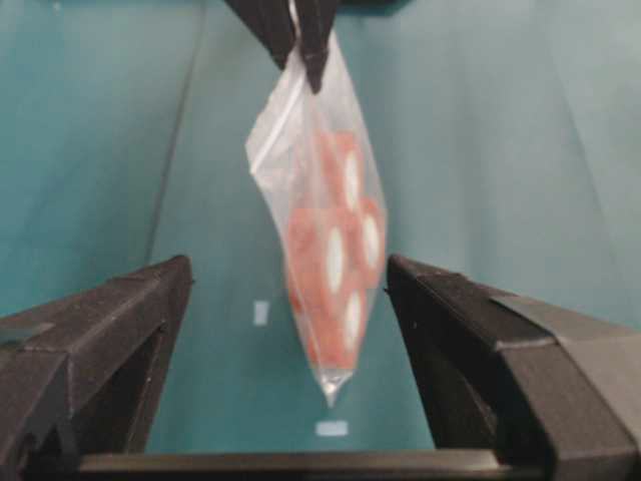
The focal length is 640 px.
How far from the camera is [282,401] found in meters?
0.385

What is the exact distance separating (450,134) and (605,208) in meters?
0.134

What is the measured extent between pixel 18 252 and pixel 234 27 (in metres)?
0.316

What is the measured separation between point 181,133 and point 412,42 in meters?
0.242

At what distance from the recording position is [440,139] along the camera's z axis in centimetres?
52.5

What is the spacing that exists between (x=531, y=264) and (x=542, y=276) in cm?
1.2

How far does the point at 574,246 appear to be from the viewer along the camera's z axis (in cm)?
45.0

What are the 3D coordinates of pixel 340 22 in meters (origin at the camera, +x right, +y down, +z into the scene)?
(0.032, -0.215, 0.641)

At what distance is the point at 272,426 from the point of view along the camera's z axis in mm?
376

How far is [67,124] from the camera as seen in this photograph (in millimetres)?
559

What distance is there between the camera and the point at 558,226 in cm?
46.2

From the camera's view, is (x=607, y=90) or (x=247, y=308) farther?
(x=607, y=90)

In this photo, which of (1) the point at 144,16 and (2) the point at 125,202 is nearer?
(2) the point at 125,202

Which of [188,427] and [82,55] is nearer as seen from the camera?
[188,427]

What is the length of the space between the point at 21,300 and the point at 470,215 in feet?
1.066

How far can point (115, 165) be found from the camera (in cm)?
52.2

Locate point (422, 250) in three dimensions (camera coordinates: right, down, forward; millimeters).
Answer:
(80, 10, 451)

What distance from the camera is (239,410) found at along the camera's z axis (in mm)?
383

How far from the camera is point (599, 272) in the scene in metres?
0.436

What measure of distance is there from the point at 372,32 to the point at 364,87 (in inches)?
3.45

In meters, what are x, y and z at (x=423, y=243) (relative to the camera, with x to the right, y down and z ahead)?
(0.082, 0.005, 0.455)
